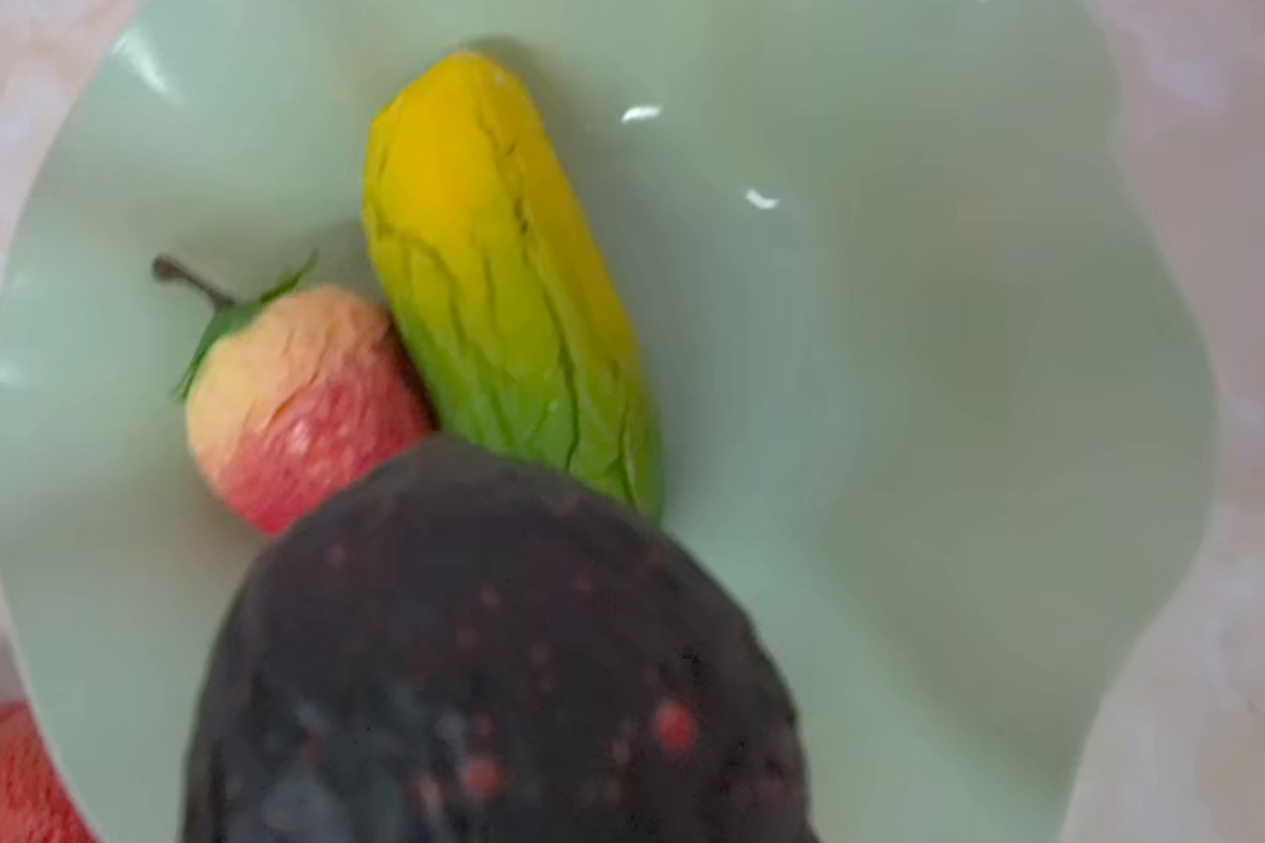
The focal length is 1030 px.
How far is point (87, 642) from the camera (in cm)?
19.9
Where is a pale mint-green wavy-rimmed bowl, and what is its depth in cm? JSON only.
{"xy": [808, 58], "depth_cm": 21.6}
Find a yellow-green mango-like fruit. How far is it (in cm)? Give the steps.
Location: (482, 249)
Endpoints: (407, 348), (604, 264)
Apparent size = √((604 − 407)² + (348 − 264)²) = 214 px
Actual size ≈ 4.3 cm
Depth = focal length × actual size / apparent size = 1030 × 4.3 / 214 = 20.7 cm
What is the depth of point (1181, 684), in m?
0.201
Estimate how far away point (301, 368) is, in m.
0.203
